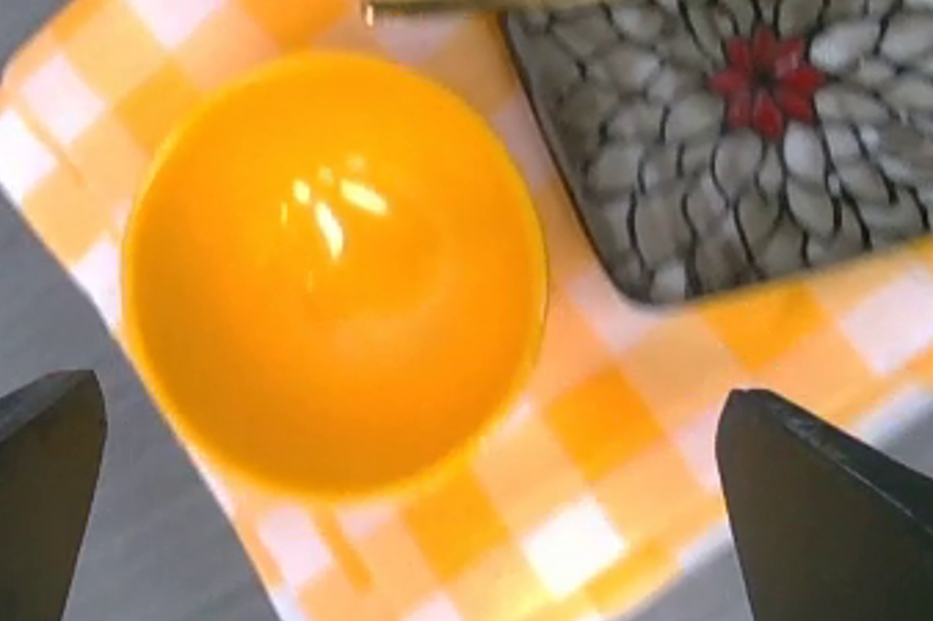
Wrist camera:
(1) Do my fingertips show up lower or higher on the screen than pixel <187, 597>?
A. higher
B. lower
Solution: A
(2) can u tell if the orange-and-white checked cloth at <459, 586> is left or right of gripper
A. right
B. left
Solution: A
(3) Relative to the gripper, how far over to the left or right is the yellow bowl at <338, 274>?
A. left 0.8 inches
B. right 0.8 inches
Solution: A
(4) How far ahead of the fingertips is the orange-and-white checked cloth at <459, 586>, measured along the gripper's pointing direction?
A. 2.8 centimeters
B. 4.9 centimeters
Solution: B
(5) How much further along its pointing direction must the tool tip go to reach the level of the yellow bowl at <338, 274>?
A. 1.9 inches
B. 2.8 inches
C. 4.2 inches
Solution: C
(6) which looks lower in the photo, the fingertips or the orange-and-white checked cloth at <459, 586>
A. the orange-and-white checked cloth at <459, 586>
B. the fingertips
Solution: A
